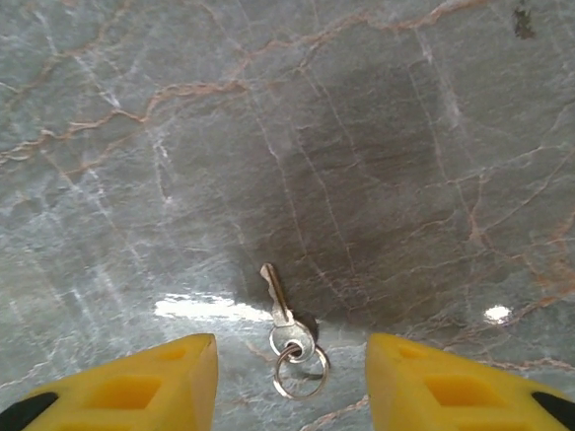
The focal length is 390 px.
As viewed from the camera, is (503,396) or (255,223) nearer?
(503,396)

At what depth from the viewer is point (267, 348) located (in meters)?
0.116

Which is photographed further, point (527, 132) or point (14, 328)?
point (14, 328)

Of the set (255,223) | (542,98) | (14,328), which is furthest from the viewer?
(14,328)

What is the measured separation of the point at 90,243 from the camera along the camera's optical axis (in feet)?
0.393

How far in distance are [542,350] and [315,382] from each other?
0.202ft

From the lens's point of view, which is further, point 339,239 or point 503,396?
point 339,239

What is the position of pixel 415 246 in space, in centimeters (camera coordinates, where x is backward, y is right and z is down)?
(-9.9, 3.3, 0.8)

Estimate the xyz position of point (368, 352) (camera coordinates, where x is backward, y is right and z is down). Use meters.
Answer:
(-0.090, 0.019, 0.032)

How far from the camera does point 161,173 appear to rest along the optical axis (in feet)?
0.357

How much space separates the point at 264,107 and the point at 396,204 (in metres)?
0.042

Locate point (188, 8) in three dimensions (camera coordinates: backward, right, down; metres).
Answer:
(-0.096, -0.025, -0.053)

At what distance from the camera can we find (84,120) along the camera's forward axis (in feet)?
0.361

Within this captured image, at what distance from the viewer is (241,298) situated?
113mm

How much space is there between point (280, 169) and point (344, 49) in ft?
0.109

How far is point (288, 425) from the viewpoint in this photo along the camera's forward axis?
12.1cm

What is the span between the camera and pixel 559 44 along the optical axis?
82 mm

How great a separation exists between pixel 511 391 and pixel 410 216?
0.044 m

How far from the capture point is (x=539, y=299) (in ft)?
0.314

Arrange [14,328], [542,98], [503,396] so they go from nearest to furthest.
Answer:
[503,396], [542,98], [14,328]

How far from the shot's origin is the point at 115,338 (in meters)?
0.127

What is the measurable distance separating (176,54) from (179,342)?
72mm

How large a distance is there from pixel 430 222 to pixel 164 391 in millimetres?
71
